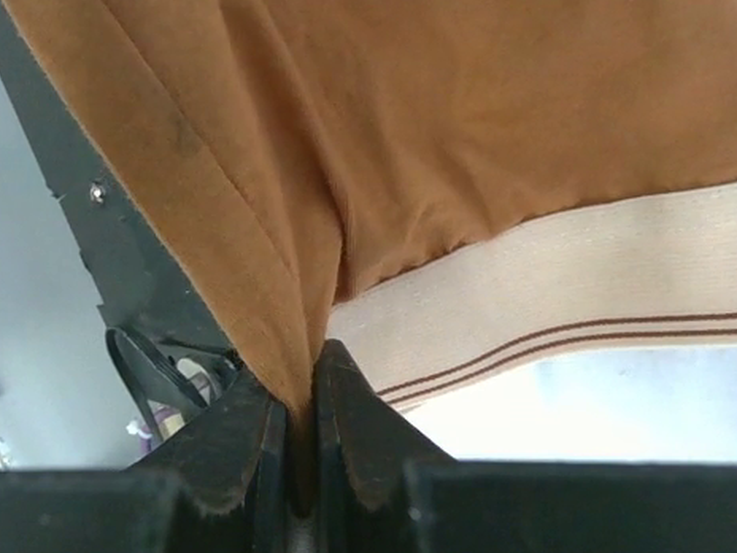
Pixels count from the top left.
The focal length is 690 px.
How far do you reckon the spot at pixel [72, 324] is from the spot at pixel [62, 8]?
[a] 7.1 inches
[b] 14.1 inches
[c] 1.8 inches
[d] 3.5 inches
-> b
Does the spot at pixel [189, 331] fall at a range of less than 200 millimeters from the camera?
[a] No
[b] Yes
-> a
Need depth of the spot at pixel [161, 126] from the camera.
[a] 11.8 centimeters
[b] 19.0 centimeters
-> a
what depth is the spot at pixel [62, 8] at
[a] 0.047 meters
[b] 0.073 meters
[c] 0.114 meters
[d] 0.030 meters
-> c
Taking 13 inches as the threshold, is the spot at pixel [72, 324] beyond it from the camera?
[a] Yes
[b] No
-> a
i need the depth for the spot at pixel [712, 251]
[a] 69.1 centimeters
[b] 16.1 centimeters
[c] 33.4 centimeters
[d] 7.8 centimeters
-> b
